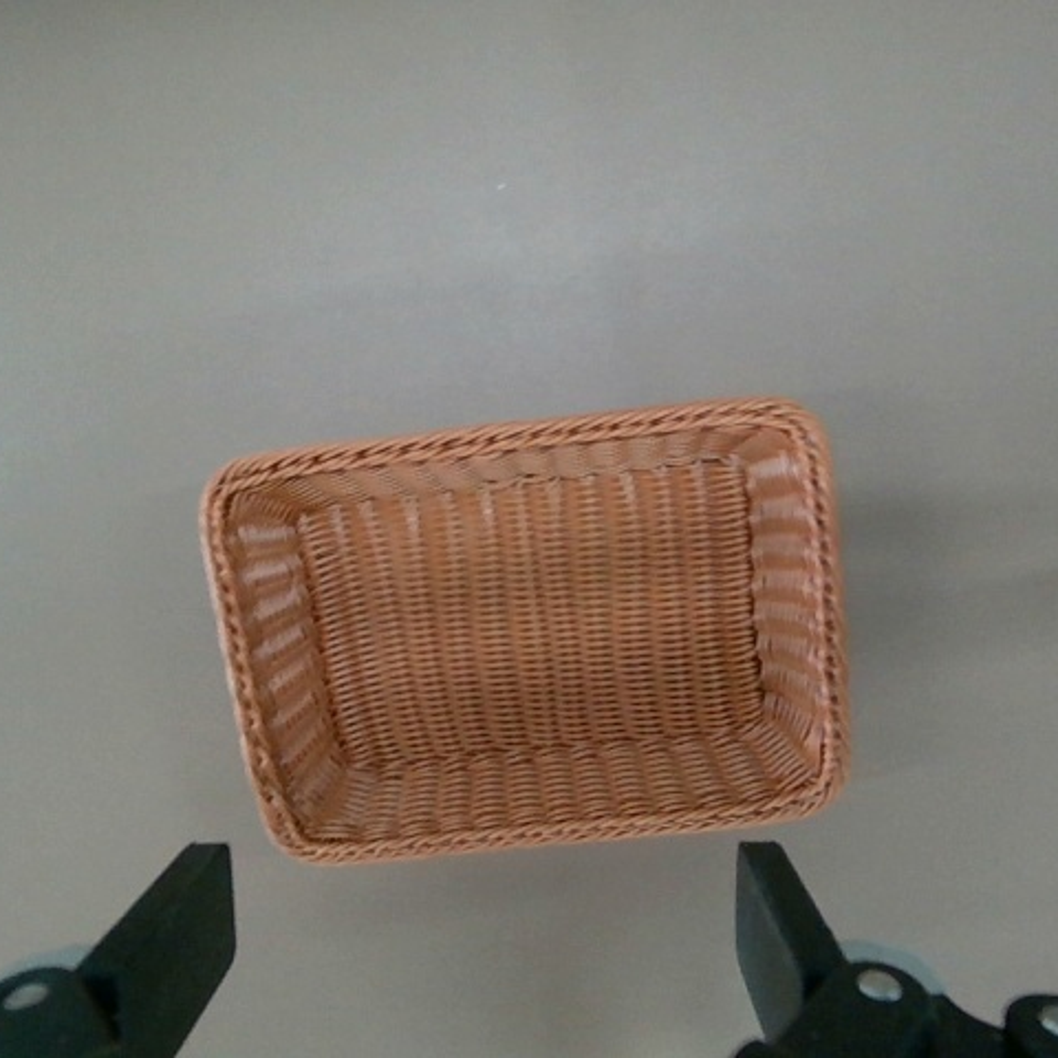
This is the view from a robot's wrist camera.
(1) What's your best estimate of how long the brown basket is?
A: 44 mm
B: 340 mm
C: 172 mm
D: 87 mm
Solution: B
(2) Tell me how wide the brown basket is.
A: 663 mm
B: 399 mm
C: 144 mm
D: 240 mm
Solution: D
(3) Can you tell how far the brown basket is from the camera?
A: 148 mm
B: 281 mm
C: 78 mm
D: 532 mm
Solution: D
